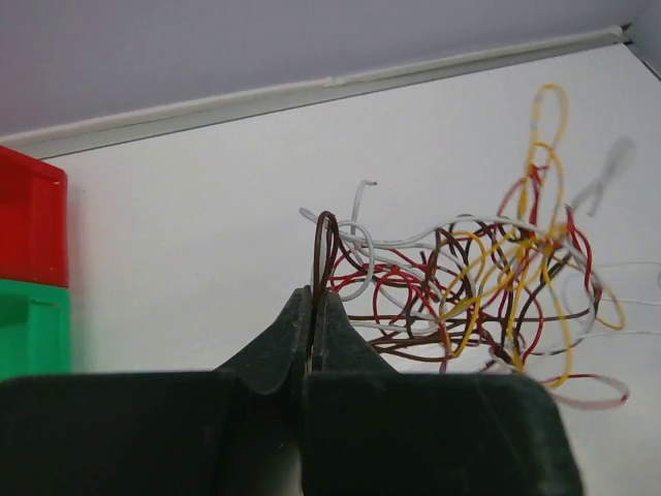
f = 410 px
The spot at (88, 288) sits 14.0 in from the camera.
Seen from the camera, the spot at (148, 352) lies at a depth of 13.4 in.
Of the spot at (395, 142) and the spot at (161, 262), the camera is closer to the spot at (161, 262).
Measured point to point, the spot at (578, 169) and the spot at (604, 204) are 2.1 in apart.
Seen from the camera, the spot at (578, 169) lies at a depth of 19.8 in.
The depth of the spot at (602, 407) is 14.6 in.
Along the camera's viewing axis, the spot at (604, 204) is 19.0 in out.
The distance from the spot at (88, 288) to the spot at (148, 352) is 3.2 in.
